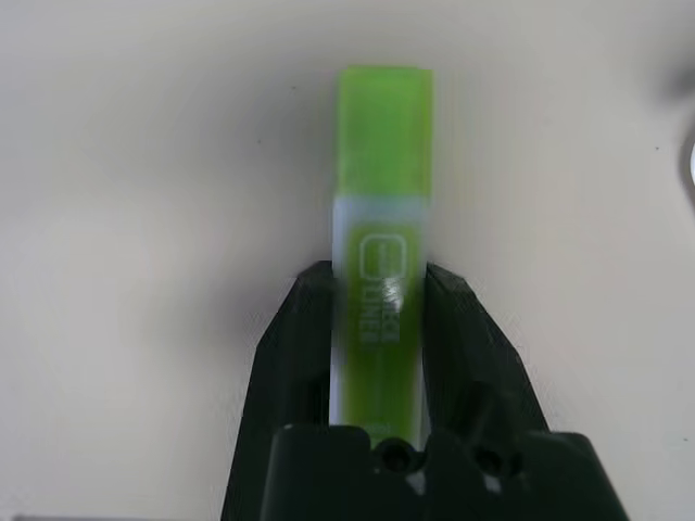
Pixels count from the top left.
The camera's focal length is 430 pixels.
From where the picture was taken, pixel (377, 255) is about 10.5 centimeters away.
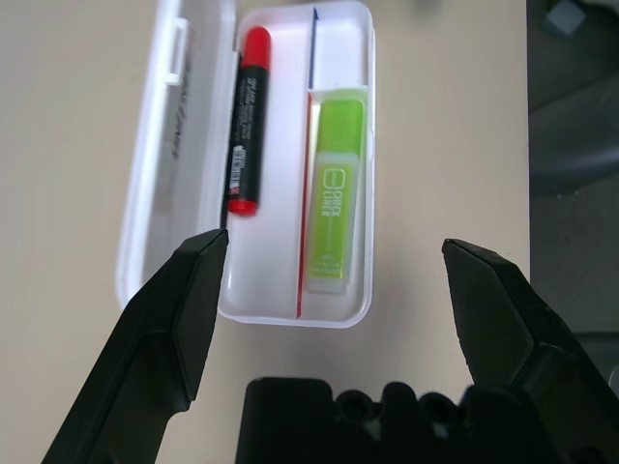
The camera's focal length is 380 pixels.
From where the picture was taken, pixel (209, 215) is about 22.0 centimeters away.
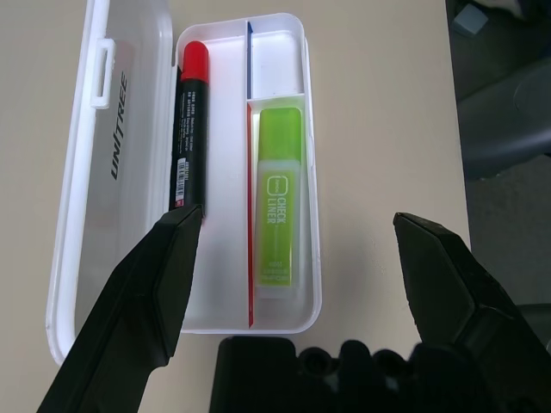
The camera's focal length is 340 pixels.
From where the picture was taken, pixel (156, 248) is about 9.2 centimeters away.
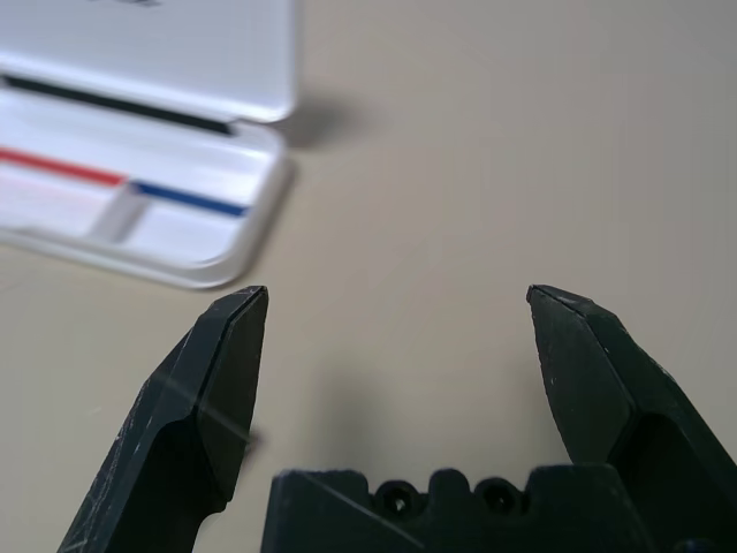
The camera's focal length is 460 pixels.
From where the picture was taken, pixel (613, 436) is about 8.1 centimeters away.
